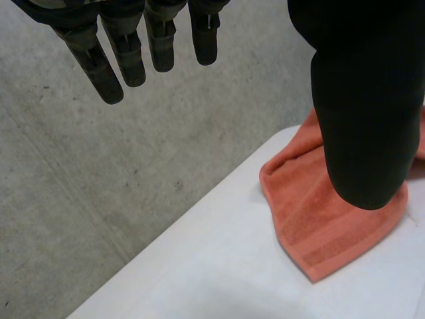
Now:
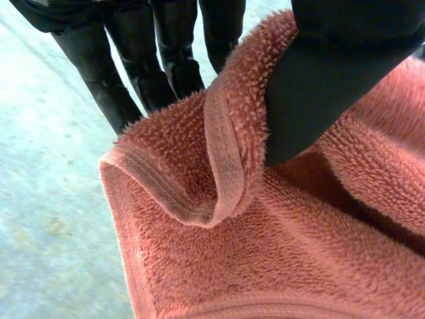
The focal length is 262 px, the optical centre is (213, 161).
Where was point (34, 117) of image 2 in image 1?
out of view
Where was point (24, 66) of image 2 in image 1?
out of view
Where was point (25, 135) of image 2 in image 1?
out of view
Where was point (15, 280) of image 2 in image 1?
out of view
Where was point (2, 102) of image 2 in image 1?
out of view
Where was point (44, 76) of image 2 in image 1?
out of view
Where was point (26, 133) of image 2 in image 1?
out of view
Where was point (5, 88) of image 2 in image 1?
out of view
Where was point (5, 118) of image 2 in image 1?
out of view
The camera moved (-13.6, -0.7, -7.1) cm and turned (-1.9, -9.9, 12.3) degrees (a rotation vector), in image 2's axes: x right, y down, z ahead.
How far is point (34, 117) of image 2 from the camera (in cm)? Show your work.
In image 1: out of view, so can't triangulate
Depth by eye ≈ 57.4 cm
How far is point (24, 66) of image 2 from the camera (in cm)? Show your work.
In image 1: out of view, so can't triangulate
Depth by eye ≈ 58.2 cm
